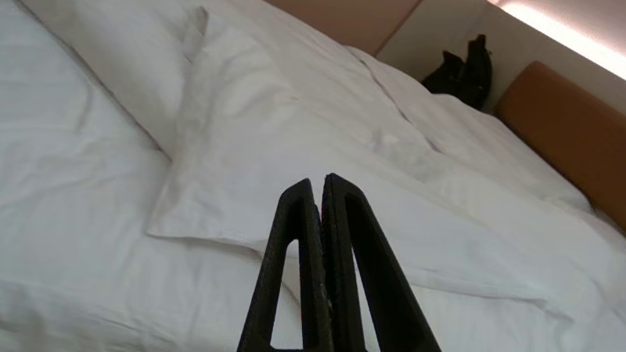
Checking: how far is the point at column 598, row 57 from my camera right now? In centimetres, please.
241.7 cm
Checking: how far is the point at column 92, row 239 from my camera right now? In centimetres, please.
52.7 cm
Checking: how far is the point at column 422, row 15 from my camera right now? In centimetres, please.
292.6 cm
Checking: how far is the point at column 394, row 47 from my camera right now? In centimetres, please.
299.3 cm
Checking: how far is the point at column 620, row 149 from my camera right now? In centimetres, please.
196.6 cm
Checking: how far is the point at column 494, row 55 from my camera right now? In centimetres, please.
279.5 cm
